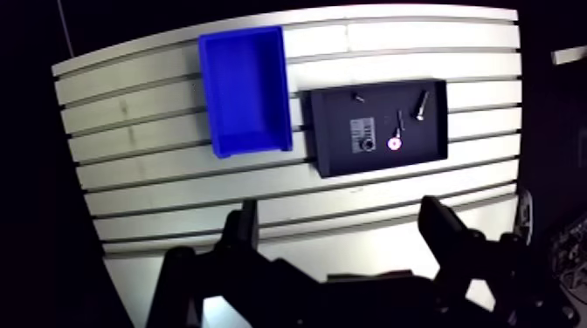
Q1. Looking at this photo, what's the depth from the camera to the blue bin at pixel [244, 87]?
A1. About 46.5 cm.

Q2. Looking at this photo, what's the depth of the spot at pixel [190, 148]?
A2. About 49.2 cm.

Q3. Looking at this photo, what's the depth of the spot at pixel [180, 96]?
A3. About 46.7 cm.

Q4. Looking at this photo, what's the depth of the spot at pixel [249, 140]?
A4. About 47.0 cm.

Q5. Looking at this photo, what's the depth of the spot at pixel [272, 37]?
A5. About 42.1 cm.

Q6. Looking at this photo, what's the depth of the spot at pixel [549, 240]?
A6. About 166.6 cm.

